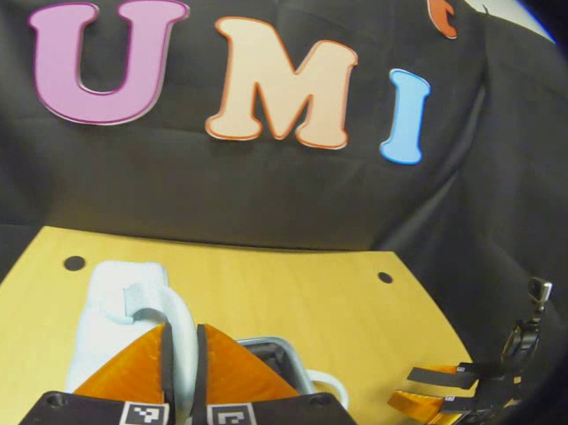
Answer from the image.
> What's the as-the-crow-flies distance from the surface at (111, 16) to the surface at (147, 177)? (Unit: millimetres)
409
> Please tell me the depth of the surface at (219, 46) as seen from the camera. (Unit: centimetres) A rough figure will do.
44
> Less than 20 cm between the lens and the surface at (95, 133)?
No
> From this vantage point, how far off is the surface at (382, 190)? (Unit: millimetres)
774
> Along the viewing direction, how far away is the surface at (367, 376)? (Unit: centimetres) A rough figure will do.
47
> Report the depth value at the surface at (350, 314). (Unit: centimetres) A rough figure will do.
63
